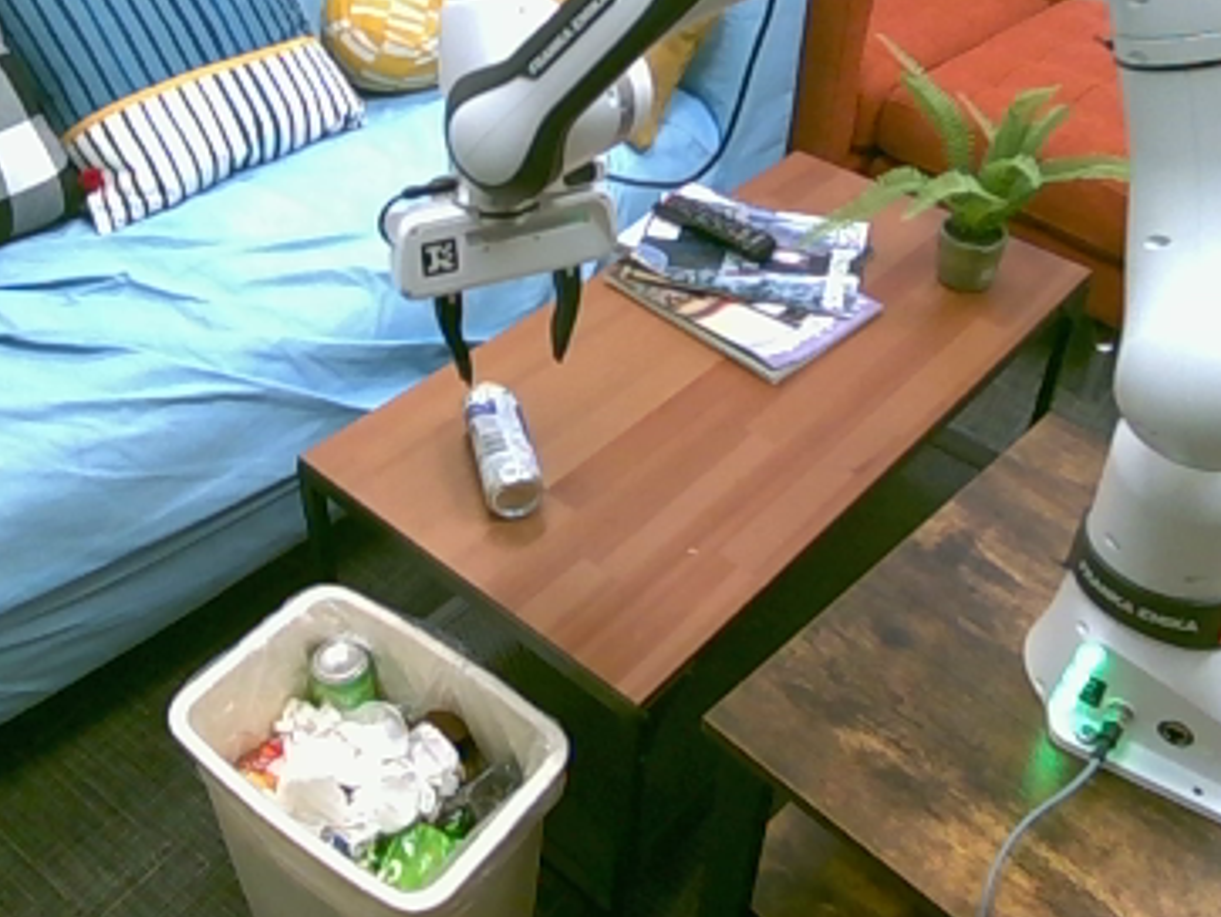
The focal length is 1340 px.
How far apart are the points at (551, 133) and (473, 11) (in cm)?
15.7
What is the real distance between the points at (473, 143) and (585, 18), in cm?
12.7
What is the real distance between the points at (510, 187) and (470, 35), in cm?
14.9
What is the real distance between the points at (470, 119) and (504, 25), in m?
0.119
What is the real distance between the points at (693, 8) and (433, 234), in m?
0.340
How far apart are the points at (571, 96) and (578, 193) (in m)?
0.234
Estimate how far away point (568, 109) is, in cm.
91.1
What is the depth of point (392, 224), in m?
1.107
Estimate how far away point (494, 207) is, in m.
1.094
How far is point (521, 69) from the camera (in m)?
0.916
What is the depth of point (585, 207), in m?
1.150
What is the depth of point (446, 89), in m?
1.063
